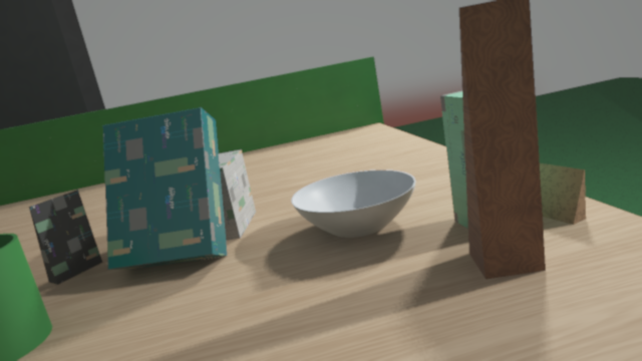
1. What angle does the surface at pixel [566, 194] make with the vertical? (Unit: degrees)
20
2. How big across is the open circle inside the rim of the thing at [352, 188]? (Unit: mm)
133
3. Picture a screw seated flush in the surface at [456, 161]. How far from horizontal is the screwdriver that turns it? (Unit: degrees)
0
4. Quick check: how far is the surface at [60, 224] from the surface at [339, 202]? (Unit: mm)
316
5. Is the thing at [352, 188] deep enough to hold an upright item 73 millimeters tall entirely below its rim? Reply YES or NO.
NO
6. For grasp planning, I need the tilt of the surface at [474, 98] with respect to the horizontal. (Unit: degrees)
90
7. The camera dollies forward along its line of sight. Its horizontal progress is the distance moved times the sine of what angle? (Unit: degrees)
75
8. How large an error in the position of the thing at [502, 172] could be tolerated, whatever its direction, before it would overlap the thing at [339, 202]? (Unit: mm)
80
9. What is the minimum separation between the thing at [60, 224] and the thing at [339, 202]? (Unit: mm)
242
